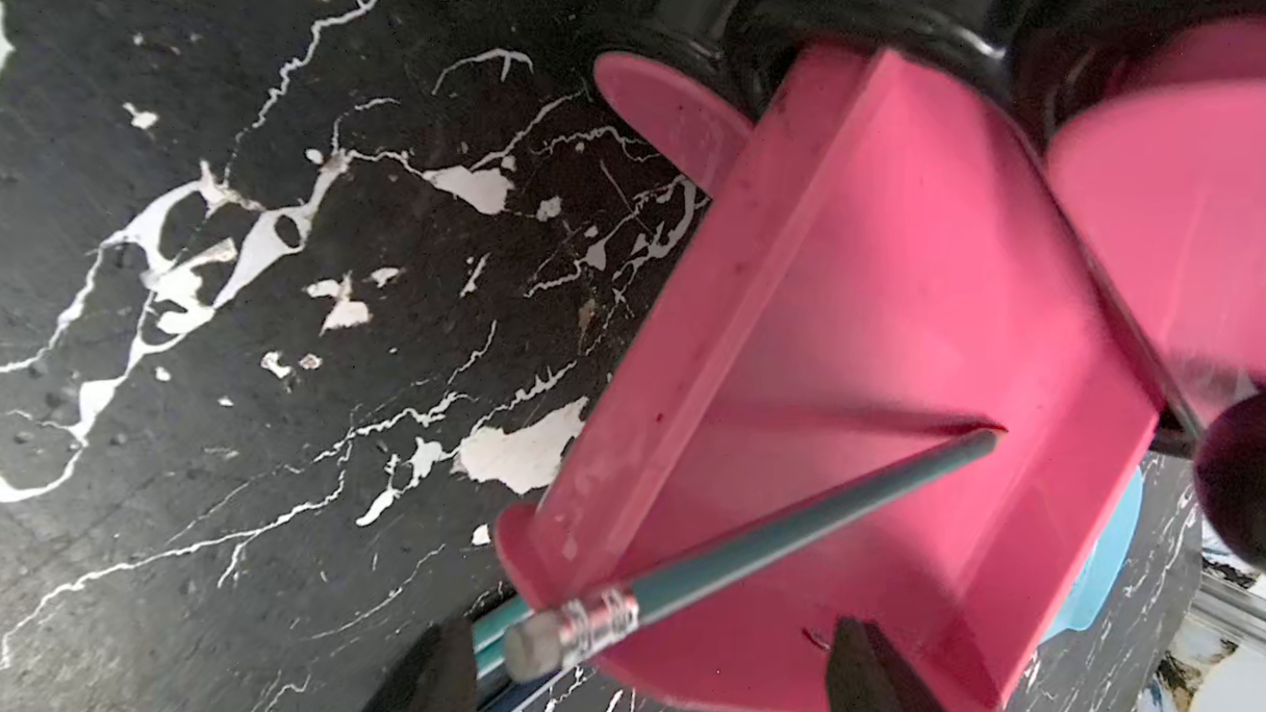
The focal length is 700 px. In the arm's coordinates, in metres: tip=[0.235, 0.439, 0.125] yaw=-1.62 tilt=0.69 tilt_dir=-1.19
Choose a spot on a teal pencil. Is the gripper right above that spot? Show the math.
Teal pencil: pixel (766, 536)
Where the gripper would land: (613, 611)
Error right in the picture ≈ 0.033 m
Error up in the picture ≈ 0.000 m
Picture right, in the arm's axes = (cos(yaw), sin(yaw)) = (cos(-1.62), sin(-1.62)) = (-0.049, -0.999)
Picture up, in the arm's axes = (-sin(yaw), cos(yaw)) = (0.999, -0.049)
Move = error right * picture right + error up * picture up = 0.033 * (-0.049, -0.999) + 0.000 * (0.999, -0.049) = (-0.002, -0.033) m
Target = tip + move = (0.235, 0.439) + (-0.002, -0.033) = (0.233, 0.406) m
Length of the move = sqrt((-0.002)^2 + (-0.033)^2) = 0.033 m
Lined up (within 0.02 m)? 0.033 >= 0.02, so no
